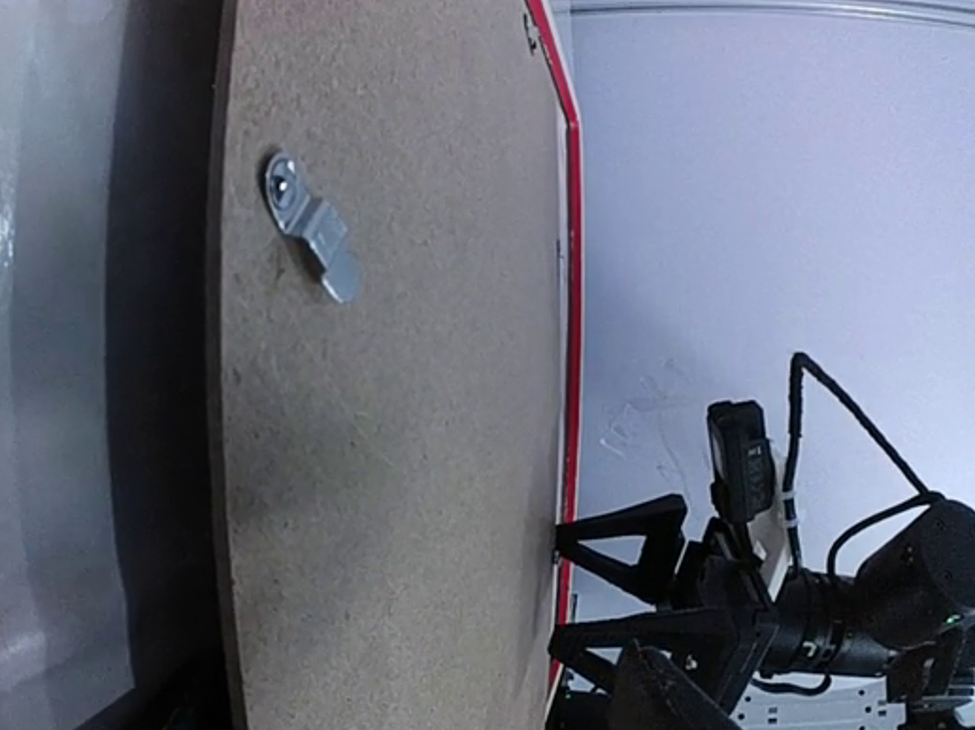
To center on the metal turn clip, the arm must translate left.
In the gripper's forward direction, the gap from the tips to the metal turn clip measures 3.9 cm.
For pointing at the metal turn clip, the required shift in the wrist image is up.
